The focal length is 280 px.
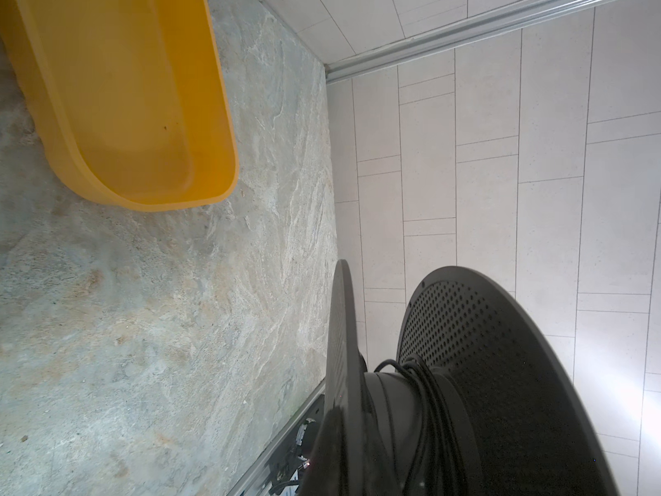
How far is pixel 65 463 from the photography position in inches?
9.38

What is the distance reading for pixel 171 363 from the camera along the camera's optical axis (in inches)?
12.89

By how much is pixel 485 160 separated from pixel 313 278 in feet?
1.58

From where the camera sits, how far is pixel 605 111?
550 millimetres

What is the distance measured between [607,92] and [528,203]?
0.23 m

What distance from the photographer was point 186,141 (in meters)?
0.35

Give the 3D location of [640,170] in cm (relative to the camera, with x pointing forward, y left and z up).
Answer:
(53.5, -62.2, 14.5)

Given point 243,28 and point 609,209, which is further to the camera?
point 609,209

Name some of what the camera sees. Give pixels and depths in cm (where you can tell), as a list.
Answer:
- yellow tub (131,108): 30.3 cm
- black cable (428,408)

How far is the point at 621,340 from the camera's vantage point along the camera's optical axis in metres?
0.57

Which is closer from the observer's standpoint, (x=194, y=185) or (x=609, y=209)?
(x=194, y=185)

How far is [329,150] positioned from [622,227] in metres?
0.67

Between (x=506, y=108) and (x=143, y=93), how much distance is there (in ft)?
2.24

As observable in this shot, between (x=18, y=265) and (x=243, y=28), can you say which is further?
(x=243, y=28)

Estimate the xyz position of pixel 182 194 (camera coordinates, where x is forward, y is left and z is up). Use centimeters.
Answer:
(33.5, 17.1, 5.7)

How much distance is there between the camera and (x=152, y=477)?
0.987ft

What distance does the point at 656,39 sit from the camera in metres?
0.51

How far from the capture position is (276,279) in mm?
510
